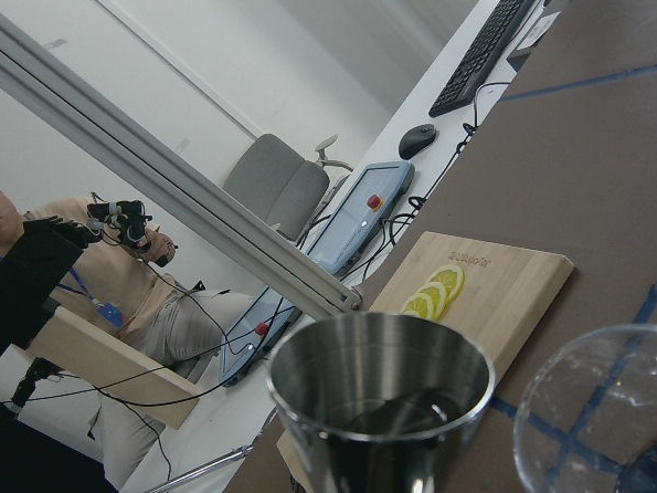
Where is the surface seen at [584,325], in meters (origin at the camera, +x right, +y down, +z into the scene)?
(0.206, 0.064, 0.410)

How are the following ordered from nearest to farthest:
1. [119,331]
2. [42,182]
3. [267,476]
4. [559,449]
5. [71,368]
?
1. [559,449]
2. [267,476]
3. [71,368]
4. [119,331]
5. [42,182]

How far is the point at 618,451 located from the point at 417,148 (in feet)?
3.411

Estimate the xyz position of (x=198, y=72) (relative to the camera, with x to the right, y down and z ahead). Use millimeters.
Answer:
(-627, -837, 2486)

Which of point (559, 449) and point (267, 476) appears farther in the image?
point (267, 476)

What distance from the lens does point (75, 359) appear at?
1.177 m

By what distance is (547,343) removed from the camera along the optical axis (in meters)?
0.427

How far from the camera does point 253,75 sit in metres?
2.598

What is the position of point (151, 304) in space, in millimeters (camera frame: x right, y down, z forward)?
(-575, 189, 1677)

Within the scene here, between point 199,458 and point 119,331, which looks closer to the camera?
point 199,458

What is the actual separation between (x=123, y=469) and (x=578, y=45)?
142.1 centimetres

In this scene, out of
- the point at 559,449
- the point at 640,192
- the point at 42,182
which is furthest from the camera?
the point at 42,182

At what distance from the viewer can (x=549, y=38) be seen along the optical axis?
77.7 cm

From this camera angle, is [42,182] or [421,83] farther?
[42,182]

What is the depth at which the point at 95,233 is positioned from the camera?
1.206m

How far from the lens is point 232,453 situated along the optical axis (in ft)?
3.018

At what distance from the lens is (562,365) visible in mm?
169

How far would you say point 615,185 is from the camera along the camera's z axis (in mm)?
480

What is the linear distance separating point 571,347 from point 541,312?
0.982 ft

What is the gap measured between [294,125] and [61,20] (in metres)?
1.138

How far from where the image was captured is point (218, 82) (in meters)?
2.528

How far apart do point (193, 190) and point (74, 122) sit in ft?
0.476

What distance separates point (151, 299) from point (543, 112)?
4.533ft
